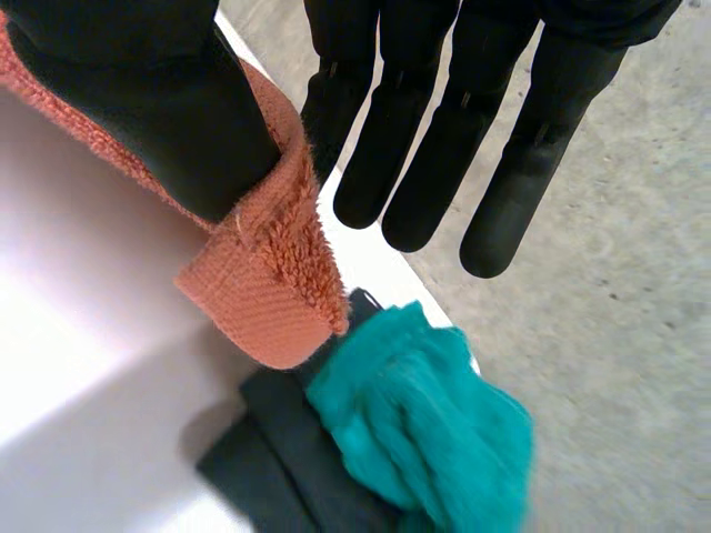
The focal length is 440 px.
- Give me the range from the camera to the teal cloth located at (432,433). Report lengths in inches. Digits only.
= 9.3
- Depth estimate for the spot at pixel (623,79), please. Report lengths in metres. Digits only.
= 0.502
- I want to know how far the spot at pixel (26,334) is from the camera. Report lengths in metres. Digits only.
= 0.238
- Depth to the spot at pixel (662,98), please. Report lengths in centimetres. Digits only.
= 49.3
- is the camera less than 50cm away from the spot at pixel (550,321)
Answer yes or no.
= no
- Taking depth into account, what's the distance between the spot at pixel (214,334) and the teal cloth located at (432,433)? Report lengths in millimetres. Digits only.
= 178
